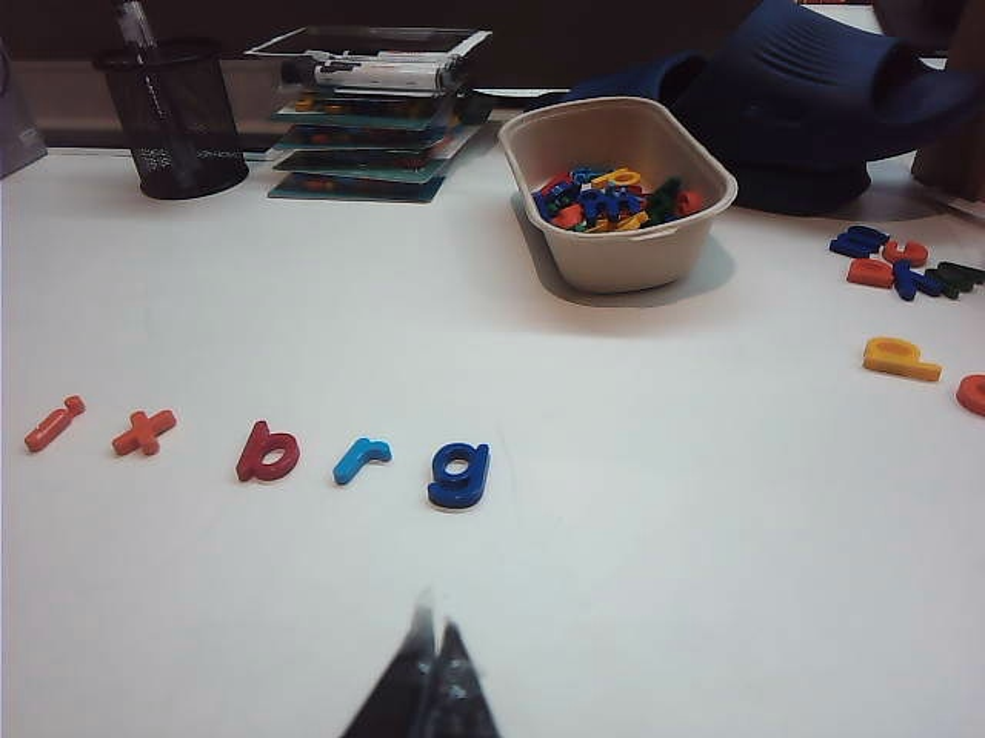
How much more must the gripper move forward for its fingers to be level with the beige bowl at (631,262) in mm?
around 287 mm

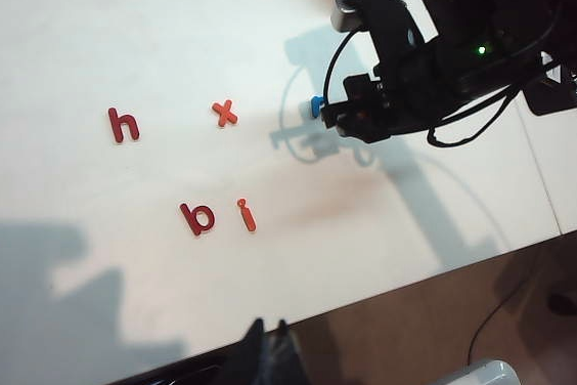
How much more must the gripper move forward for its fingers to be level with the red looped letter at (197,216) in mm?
around 278 mm

